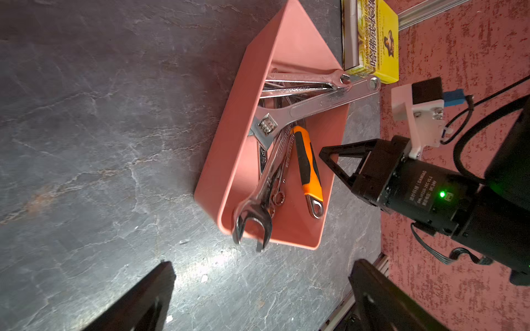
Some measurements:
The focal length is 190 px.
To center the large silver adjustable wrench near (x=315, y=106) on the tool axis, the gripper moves 2.9 inches to the right and 1.5 inches up.
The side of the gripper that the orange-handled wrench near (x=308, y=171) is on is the right.
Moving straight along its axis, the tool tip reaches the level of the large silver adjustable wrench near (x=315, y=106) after 8.0 inches.
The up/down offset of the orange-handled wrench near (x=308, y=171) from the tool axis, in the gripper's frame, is 1.3 inches down.
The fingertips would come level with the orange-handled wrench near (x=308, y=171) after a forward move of 6.1 inches.
